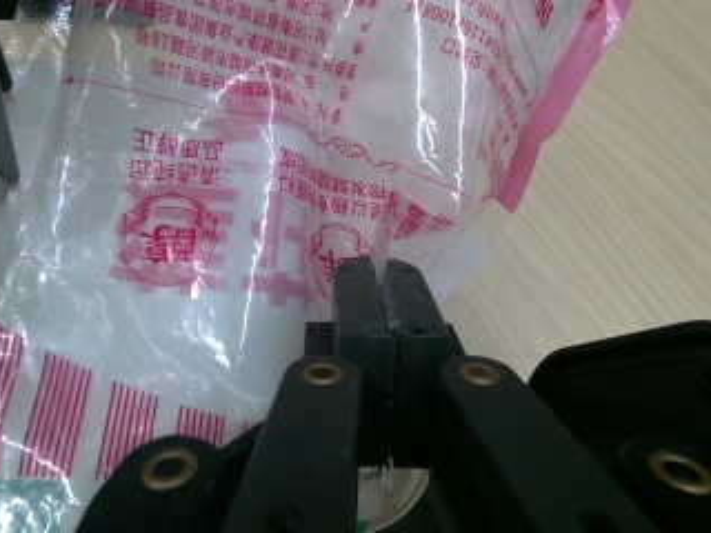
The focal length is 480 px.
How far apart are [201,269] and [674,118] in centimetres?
29.4

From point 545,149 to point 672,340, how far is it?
0.206 metres

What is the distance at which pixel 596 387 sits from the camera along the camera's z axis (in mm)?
96

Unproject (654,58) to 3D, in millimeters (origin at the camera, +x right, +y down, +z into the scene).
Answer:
(188, -131, 312)

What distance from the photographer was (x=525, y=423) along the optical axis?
64mm

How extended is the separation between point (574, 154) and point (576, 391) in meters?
0.217

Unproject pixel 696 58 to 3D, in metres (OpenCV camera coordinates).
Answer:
(0.214, -0.131, 0.314)

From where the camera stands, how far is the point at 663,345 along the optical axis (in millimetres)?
103

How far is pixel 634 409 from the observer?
3.39 inches

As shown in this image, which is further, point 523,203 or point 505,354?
point 523,203

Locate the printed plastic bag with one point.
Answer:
(227,209)

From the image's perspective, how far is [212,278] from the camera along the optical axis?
0.486ft

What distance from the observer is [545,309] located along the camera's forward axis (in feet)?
0.825

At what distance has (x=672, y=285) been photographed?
0.850 ft

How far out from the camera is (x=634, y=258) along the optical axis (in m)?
0.264

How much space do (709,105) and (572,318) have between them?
170mm

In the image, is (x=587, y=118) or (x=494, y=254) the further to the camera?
(x=587, y=118)

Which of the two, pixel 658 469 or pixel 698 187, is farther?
pixel 698 187
